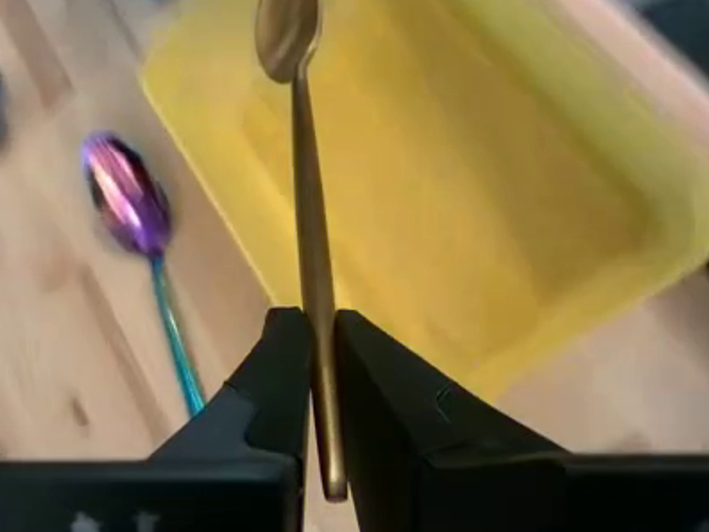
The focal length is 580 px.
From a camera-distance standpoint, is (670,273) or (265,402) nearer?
(265,402)

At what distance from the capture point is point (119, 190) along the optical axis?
10.88 inches

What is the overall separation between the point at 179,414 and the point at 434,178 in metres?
0.167

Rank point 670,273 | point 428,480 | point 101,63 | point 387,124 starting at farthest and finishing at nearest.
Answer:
point 101,63 → point 387,124 → point 670,273 → point 428,480

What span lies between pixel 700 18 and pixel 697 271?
0.307ft

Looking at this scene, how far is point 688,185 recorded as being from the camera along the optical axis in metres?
0.172

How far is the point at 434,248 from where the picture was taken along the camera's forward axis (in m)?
0.252

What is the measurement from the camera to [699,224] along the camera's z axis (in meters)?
0.167

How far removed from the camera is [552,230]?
23.7 cm

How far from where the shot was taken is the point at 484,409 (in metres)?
0.073

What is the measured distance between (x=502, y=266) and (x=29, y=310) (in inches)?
10.31

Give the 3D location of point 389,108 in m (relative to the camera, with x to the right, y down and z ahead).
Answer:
(0.015, -0.071, 0.262)

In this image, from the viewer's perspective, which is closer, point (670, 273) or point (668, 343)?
point (670, 273)

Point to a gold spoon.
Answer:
[301, 174]

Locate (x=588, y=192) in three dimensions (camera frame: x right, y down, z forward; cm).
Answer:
(8.8, -2.8, 23.3)

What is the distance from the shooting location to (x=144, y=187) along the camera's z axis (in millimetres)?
279

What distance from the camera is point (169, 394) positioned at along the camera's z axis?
287mm

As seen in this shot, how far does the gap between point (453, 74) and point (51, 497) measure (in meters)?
0.249
